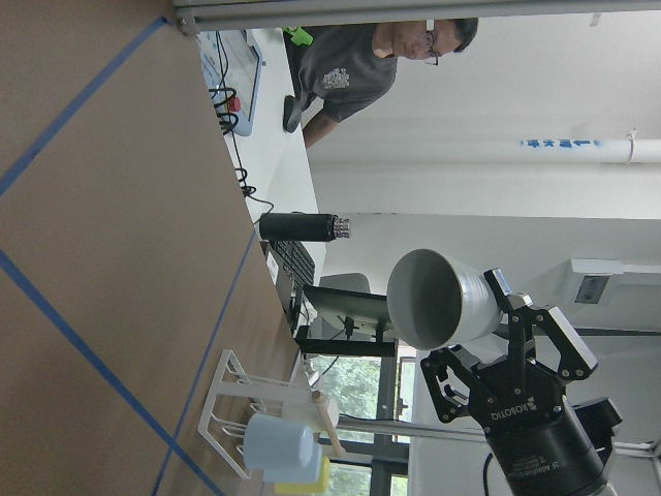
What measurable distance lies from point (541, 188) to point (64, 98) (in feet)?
7.93

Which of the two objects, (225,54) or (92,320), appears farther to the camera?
(225,54)

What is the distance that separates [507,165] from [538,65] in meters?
0.53

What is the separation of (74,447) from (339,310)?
0.81m

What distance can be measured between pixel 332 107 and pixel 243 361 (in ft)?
3.98

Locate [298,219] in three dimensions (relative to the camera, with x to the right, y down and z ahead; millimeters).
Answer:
(-79, -77, 1182)

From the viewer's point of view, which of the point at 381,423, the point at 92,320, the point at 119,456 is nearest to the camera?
the point at 92,320

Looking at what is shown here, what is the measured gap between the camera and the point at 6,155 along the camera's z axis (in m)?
0.37

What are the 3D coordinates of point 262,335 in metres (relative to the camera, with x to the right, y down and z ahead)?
(-0.134, 0.166, 0.943)

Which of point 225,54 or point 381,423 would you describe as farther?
point 381,423

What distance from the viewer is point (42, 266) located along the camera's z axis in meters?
0.41

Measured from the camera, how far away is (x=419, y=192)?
2.56 meters

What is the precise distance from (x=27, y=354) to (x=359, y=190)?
7.563ft

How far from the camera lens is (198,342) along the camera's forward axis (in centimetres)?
68.7

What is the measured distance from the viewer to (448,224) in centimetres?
247.0

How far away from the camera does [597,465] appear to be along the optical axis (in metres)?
0.39

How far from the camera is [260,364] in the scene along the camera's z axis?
93.4 cm

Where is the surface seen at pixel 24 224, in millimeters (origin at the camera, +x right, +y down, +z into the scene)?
(-249, -21, 389)

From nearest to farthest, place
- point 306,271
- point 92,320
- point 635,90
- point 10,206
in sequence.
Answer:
point 10,206 → point 92,320 → point 306,271 → point 635,90

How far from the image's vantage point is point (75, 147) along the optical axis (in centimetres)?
44.1

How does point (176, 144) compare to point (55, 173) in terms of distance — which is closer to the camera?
point (55, 173)

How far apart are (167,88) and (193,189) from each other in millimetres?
136

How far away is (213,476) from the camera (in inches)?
29.16
